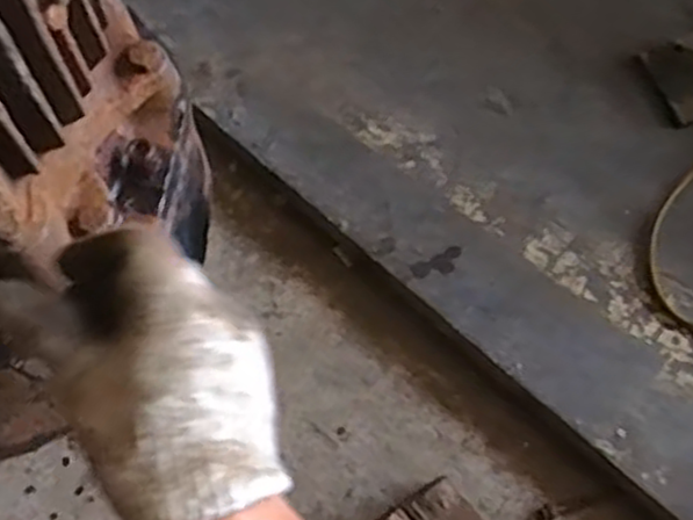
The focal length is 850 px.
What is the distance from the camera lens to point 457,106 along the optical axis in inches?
27.71

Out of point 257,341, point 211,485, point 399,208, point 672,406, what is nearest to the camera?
point 211,485

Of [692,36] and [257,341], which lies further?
[692,36]

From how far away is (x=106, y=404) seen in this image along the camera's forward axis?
1.041ft

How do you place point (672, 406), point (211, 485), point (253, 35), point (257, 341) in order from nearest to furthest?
point (211, 485) < point (257, 341) < point (672, 406) < point (253, 35)

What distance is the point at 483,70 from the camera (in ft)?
2.351

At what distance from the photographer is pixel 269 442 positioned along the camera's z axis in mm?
334

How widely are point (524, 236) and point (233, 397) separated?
382mm

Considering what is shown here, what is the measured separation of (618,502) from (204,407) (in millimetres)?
383

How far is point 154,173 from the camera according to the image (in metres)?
0.459

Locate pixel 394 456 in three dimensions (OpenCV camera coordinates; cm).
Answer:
(3.5, 14.3, 61.5)

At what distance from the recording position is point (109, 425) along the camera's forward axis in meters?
0.314

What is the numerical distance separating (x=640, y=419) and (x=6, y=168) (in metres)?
0.445

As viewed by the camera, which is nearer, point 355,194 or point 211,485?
point 211,485

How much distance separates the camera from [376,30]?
2.419 ft

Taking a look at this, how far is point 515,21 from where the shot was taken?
73.5 centimetres

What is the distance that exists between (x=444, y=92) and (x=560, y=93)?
9.6cm

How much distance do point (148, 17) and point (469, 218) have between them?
1.121 feet

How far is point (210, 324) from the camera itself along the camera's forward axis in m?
0.324

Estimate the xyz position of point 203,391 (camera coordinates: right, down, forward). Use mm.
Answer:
(-53, 49, 316)

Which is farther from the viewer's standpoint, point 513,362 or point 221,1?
point 221,1

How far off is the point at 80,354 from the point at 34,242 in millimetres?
85

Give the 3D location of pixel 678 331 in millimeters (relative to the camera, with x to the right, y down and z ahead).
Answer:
(241, 52, 618)
